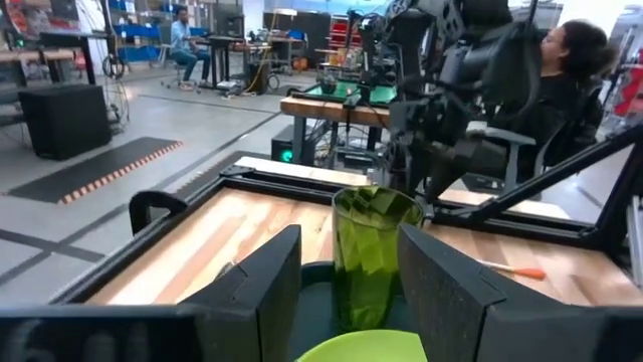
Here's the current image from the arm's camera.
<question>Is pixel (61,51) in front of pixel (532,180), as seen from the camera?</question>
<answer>No.</answer>
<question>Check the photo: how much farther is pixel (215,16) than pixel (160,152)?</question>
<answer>From the viewpoint, pixel (215,16) is farther than pixel (160,152) by approximately 194 centimeters.</answer>
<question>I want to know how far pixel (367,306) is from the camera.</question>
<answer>From the lens, pixel (367,306) is about 34 centimeters away.</answer>
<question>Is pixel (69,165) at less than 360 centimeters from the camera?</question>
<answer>Yes.</answer>
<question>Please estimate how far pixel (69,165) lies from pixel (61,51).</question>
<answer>The estimated distance from pixel (61,51) to pixel (69,165) is 117 centimeters.</answer>
